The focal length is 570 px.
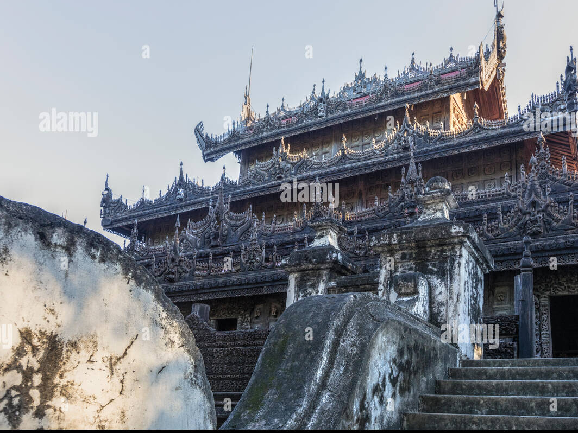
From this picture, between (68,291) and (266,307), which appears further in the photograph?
(266,307)

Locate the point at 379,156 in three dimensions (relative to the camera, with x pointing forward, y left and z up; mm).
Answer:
(22068, -3515, 2332)

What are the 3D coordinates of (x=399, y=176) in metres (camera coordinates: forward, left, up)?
(22.53, -4.37, 1.61)

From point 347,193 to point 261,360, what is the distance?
20.6 meters

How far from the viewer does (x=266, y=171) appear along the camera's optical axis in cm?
2504

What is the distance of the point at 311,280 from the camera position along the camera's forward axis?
7163mm

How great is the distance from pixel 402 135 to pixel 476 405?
18.5 m

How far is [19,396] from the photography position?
190cm

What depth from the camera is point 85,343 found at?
2128mm

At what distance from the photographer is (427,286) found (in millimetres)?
5584

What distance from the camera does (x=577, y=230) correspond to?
11.5m

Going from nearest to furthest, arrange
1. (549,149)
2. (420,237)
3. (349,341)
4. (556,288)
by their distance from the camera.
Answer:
(349,341) → (420,237) → (556,288) → (549,149)

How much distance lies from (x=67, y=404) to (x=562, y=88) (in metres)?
20.0

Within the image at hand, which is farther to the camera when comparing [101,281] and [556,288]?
[556,288]

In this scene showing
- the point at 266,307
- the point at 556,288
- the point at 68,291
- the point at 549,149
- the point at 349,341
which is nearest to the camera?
the point at 68,291

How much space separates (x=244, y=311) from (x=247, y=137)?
45.1ft

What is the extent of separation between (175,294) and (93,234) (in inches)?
590

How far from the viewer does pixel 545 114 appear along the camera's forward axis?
61.8 ft

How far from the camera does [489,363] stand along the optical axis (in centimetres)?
506

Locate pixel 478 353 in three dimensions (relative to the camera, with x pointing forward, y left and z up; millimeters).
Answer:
(5768, -1942, -1403)

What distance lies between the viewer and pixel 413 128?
72.2 feet

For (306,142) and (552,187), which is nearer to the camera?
(552,187)

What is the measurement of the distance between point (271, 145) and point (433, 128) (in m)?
8.64
